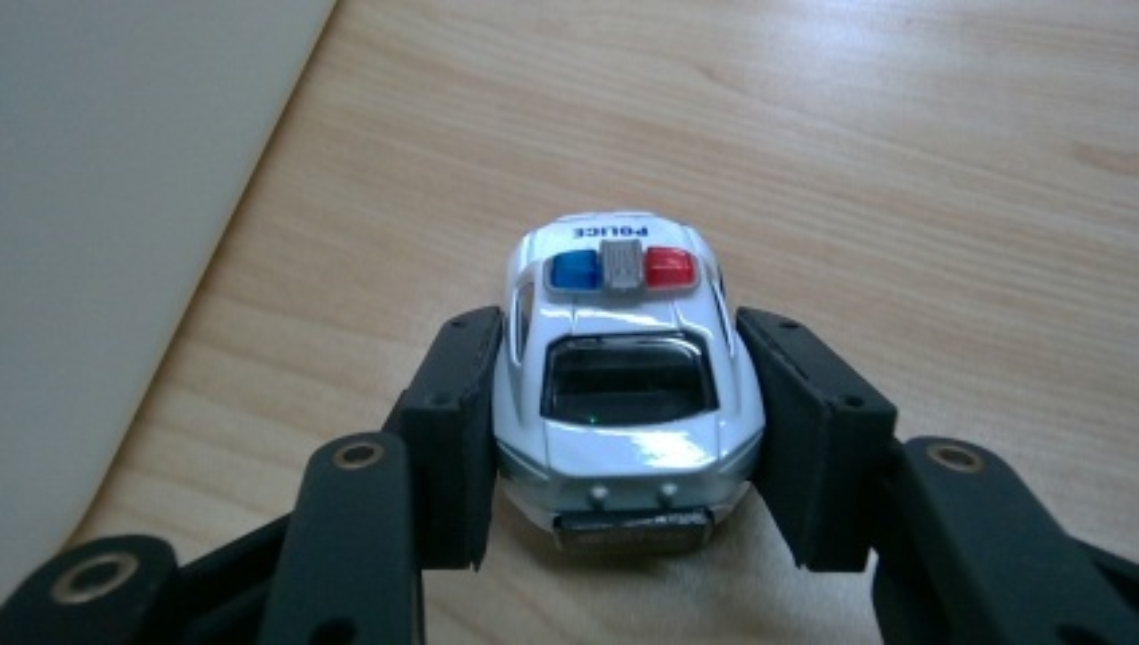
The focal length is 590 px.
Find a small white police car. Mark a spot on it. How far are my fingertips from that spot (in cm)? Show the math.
Where the fingertips would meet: at (614, 366), depth ~ 11.2 cm
Small white police car: at (624, 385), depth ~ 7.8 cm
Ahead = object depth - fingertip depth = 7.8 - 11.2 = -3.4 cm
Right of the fingertips ~ -0.1 cm
Down from the fingertips ~ 0.0 cm
Distance = sqrt(ahead**2 + right**2 + down**2) = sqrt((-3.4)**2 + (-0.1)**2 + 0.0**2) = 3.4 cm
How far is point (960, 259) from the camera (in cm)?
12.6
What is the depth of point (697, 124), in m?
0.147
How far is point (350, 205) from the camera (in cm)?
14.1
